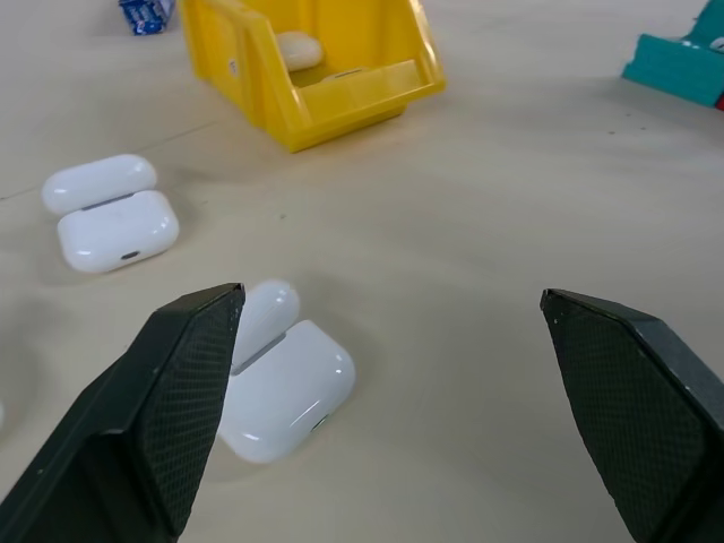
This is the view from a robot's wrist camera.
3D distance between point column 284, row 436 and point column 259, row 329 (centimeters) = 4.2
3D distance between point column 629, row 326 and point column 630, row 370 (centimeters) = 0.7
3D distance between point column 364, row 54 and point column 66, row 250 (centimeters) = 24.6
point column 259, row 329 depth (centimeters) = 16.7
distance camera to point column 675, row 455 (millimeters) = 61
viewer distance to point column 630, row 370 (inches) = 2.8
